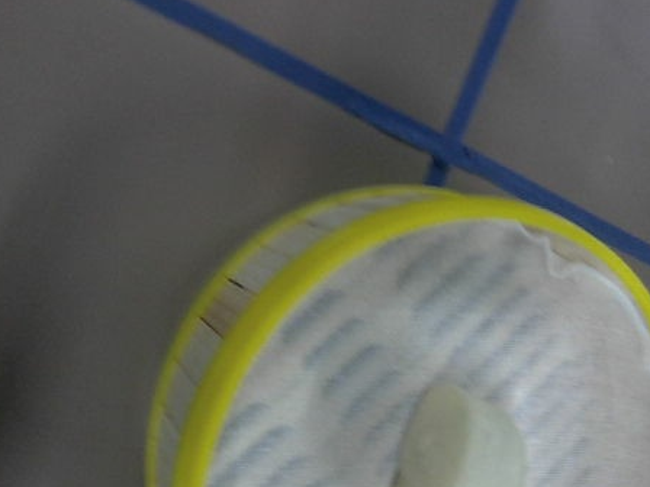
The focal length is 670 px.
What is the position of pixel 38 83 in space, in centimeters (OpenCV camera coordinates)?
(-10.1, -5.7, 23.8)

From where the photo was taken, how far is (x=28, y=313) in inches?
9.59

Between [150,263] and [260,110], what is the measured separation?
0.07 metres

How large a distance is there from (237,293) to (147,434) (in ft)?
0.24

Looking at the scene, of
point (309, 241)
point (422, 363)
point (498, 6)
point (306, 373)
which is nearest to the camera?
point (309, 241)

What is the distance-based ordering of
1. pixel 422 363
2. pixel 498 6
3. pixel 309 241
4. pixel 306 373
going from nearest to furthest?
pixel 309 241
pixel 306 373
pixel 422 363
pixel 498 6

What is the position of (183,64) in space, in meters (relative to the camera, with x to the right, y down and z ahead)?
(-0.054, -0.068, 0.256)

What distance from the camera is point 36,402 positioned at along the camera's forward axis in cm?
24.7

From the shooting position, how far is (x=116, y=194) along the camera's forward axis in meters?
0.25

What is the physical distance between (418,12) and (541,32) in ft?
0.21

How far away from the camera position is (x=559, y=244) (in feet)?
0.89

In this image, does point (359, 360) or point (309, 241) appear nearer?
point (309, 241)

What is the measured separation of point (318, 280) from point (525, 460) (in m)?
0.15

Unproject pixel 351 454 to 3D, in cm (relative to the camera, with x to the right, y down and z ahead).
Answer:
(1.1, 8.6, 27.1)

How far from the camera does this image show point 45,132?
9.45 inches

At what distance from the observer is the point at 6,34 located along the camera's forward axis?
0.762 feet

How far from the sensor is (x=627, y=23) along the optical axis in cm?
33.4

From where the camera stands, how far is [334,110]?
11.05 inches

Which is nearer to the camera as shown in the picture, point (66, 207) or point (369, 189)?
point (66, 207)

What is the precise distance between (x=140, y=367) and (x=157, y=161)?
80mm

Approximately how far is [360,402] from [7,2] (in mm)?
196

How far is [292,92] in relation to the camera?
10.75 inches

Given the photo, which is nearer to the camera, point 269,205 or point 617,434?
point 269,205
